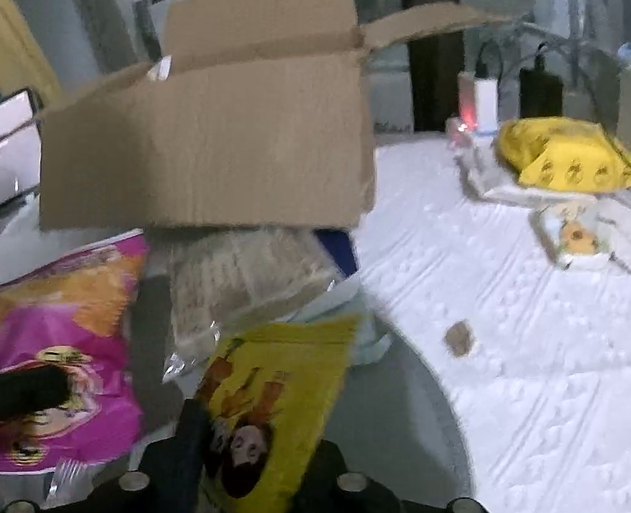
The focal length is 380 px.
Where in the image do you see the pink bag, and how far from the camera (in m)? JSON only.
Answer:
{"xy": [60, 351], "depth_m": 0.122}

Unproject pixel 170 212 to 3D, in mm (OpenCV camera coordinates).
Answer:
(-93, -31, 237)

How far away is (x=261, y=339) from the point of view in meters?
0.121

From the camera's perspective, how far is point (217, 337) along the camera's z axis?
174mm

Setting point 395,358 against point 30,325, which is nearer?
point 30,325

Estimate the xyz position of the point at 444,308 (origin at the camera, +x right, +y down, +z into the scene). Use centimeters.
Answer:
(7.7, 2.8, 21.5)

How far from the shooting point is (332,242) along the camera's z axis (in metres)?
0.233

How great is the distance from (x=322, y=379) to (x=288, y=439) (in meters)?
0.017

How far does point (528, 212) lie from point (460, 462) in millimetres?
220

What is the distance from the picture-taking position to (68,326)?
0.127 meters

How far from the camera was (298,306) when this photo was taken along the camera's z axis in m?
0.174

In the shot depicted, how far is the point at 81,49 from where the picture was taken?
4.754 feet

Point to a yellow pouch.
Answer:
(561, 153)

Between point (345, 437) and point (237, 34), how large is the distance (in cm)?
46.9

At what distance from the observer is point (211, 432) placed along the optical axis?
0.331 ft

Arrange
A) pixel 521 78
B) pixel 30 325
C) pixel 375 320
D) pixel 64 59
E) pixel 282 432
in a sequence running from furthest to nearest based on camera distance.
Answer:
pixel 64 59
pixel 521 78
pixel 375 320
pixel 30 325
pixel 282 432

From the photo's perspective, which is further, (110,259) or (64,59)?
(64,59)

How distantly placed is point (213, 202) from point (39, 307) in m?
0.130

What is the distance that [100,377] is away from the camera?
0.129 meters
